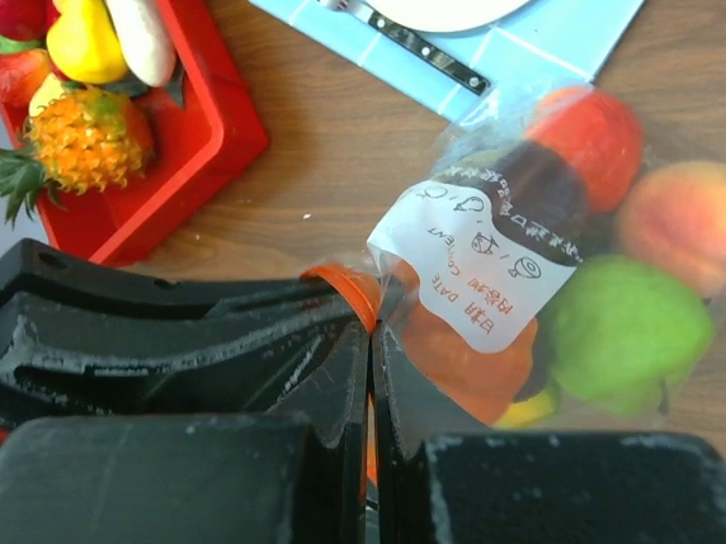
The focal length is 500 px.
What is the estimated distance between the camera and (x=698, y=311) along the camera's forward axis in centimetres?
25.6

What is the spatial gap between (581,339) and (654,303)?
44 millimetres

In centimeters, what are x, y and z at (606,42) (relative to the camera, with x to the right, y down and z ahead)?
(15.6, -14.7, 31.2)

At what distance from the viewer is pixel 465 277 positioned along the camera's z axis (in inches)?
6.92

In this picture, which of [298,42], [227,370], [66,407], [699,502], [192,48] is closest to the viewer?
[699,502]

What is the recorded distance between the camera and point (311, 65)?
0.44 m

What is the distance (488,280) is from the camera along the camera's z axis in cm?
17.8

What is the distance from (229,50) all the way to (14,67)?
25.5cm

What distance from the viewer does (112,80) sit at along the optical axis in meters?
0.50

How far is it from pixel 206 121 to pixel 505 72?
306 millimetres

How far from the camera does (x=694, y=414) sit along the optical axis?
316 millimetres

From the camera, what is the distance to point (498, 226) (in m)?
0.19

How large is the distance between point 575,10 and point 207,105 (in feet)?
0.92

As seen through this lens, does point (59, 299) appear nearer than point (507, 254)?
Yes

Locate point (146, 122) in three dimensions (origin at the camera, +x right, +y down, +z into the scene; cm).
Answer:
(-22.8, -15.8, 52.9)

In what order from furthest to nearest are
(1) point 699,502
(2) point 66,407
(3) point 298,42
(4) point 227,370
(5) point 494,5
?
(3) point 298,42 → (5) point 494,5 → (4) point 227,370 → (2) point 66,407 → (1) point 699,502

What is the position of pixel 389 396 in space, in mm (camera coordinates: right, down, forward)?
(5, 23, 92)

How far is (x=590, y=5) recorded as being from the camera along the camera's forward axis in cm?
31.7

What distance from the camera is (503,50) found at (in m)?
0.35

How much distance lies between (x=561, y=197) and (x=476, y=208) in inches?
2.16

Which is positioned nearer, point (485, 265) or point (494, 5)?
point (485, 265)

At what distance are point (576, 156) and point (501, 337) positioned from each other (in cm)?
11.8

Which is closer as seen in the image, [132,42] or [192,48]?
[192,48]
